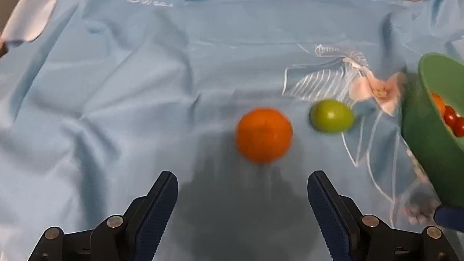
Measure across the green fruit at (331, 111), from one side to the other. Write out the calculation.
Physical size ≈ 3.3 cm
Opposite edges: (331, 98), (331, 133)
Apparent size = 133 - 98 = 35 px
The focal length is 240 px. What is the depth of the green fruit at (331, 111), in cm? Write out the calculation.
Depth = focal length × physical size / apparent size = 240 × 3.3 / 35 = 22.6 cm
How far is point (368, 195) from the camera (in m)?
0.181
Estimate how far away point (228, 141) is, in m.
0.209
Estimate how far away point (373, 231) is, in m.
0.066
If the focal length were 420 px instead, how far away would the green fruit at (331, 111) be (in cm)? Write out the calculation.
Depth = focal length × physical size / apparent size = 420 × 3.3 / 35 = 39.6 cm
